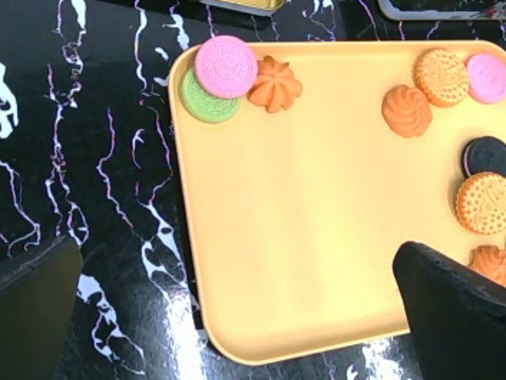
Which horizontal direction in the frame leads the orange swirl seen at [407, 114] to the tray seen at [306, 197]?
Left
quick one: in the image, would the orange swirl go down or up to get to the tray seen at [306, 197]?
Down
